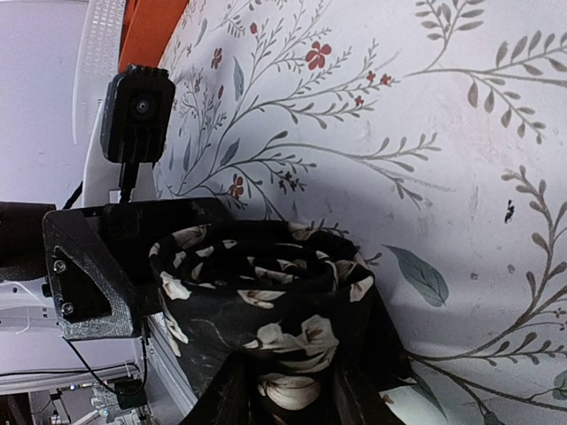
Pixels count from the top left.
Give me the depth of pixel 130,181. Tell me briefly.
Somewhere near 17 centimetres.
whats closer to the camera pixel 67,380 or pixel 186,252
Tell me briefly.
Pixel 186,252, I think.
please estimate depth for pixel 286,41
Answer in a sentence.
It's roughly 13 centimetres from the lens.
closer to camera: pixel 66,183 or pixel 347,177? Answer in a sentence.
Pretty sure it's pixel 347,177.
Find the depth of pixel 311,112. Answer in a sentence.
It's about 12 centimetres away.
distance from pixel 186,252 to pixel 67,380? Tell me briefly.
Straight line: 86 centimetres.
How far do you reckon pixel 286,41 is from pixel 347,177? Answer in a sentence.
It's about 8 centimetres.
